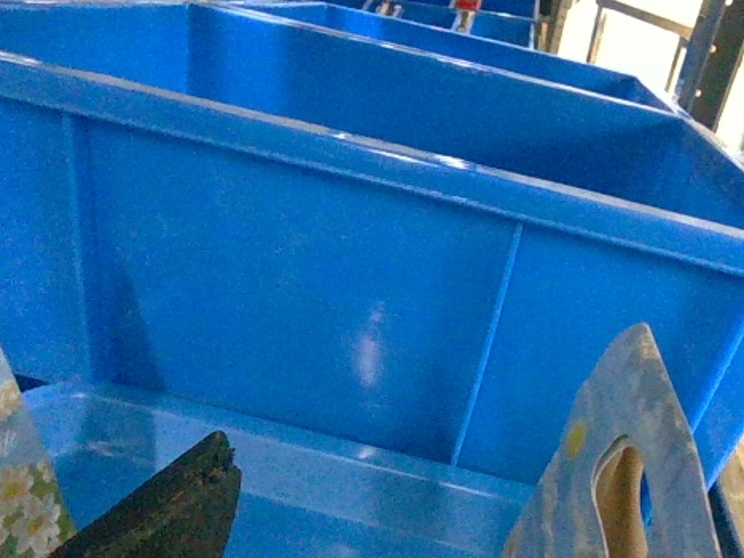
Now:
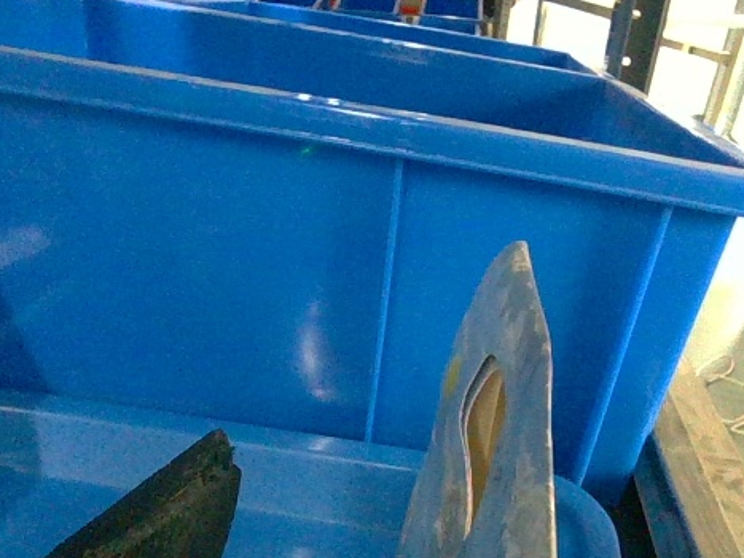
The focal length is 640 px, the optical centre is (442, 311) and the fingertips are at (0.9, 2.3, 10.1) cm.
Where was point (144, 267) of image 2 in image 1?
[259, 289]
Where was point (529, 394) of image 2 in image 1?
[682, 490]
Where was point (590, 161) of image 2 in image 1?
[696, 239]
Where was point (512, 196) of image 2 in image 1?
[617, 260]
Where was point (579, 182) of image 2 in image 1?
[684, 257]
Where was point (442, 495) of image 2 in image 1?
[574, 551]
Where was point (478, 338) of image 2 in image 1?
[607, 413]
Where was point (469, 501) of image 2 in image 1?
out of view
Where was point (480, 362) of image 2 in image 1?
[612, 438]
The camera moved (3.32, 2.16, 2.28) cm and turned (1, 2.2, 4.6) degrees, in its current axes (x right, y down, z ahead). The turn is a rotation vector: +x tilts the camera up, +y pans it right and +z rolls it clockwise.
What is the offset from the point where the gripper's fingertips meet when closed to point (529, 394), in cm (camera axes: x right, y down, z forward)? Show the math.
Same point in image 1: (682, 490)
Lens distortion: small
Without the rotation = (682, 490) rotated by (-1, -2.2, -4.6) degrees = (669, 481)
Parallax in x = 669 − 529 = 140 px
Pixels from centre = 669 − 442 = 227 px
Depth = (focal length × move right − pixels from centre × move ahead) / parallax = (640 × 3.32 − 227 × 2.28) / 140 = (2124.8 − 517.56) / 140 = 1607.24 / 140 = 11.5 cm
Right of the camera = (x − centre x) × depth / focal length = (529 − 442) × 11.5 / 640 = 1.6 cm
Down from the camera = (y − centre y) × depth / focal length = (394 − 311) × 11.5 / 640 = 1.5 cm
Offset = (right, down, depth) − fingertips = (1.6, 1.5, 11.5) − (0.9, 2.3, 10.1) = (0.7, -0.8, 1.4) cm
Between the fingers? no
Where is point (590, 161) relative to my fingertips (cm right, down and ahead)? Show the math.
Same point in image 1: (696, 239)
Lens distortion: small
Without the rotation = (696, 239) rotated by (-1, -2.2, -4.6) degrees = (662, 232)
Parallax in x = 662 − 590 = 72 px
Pixels from centre = 662 − 442 = 220 px
Depth = (focal length × move right − pixels from centre × move ahead) / parallax = (640 × 3.32 − 220 × 2.28) / 72 = (2124.8 − 501.6) / 72 = 1623.2 / 72 = 22.5 cm
Right of the camera = (x − centre x) × depth / focal length = (590 − 442) × 22.5 / 640 = 5.2 cm
Down from the camera = (y − centre y) × depth / focal length = (161 − 311) × 22.5 / 640 = -5.3 cm
Offset = (right, down, depth) − fingertips = (5.2, -5.3, 22.5) − (0.9, 2.3, 10.1) = (4.3, -7.6, 12.4) cm
Between the fingers? no
